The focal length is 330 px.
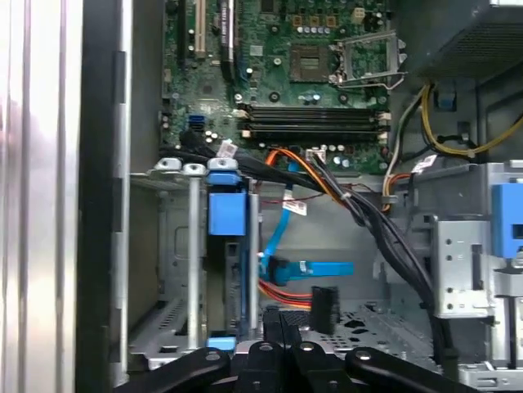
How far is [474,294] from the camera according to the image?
20.1 centimetres

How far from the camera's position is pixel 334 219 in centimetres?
36.3

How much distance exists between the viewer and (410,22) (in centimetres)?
31.8

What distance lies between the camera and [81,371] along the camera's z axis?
0.587ft

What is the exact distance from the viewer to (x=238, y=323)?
0.677ft

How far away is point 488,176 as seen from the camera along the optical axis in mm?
205

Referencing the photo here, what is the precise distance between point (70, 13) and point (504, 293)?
48.4cm

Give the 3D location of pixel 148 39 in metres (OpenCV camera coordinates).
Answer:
(-0.099, -0.143, 0.288)

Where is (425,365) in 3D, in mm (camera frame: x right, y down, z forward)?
(113, 112, 219)

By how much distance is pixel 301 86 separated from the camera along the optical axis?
0.35 m

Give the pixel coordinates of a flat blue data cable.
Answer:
(315, 269)

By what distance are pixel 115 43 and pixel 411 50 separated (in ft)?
0.89

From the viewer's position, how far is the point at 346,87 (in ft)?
1.13

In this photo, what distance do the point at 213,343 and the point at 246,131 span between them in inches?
7.97

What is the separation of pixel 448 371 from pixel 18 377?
41.4cm

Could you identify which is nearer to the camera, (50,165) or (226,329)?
(226,329)

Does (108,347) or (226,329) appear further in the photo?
(226,329)

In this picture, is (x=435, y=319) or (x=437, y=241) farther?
(x=435, y=319)
